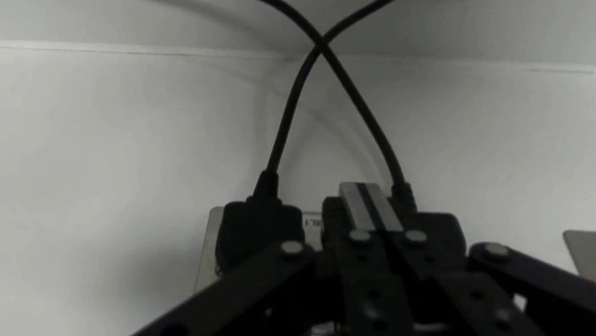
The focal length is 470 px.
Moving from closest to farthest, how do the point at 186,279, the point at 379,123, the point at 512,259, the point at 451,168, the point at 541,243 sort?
the point at 512,259 < the point at 186,279 < the point at 541,243 < the point at 451,168 < the point at 379,123

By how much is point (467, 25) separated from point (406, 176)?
0.474 feet

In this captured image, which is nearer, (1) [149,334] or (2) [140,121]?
(1) [149,334]

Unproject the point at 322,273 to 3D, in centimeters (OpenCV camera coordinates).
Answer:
(0.6, 2.7, 12.2)

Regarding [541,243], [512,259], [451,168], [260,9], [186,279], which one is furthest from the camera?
[260,9]

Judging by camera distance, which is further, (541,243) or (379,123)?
(379,123)

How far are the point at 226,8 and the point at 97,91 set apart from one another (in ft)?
0.393

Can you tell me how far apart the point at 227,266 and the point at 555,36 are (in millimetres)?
312

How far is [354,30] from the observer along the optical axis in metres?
0.376

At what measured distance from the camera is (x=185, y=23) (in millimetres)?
377

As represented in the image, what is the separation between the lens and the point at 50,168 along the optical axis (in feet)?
0.988

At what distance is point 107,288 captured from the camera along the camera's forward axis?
0.246m

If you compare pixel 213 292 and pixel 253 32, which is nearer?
pixel 213 292

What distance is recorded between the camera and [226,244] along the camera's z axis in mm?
239

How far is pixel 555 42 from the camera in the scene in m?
0.381

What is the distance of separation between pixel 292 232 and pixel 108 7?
252 mm

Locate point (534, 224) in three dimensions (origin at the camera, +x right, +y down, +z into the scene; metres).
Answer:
(0.138, 0.033, 0.288)

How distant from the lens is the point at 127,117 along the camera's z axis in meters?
0.338

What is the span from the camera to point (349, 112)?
0.351 metres

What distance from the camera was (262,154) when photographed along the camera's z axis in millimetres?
319

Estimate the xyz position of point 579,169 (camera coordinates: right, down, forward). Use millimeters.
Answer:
(182, 1, 320)

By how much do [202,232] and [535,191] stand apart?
20.7 centimetres

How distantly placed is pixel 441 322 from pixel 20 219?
25.8 cm
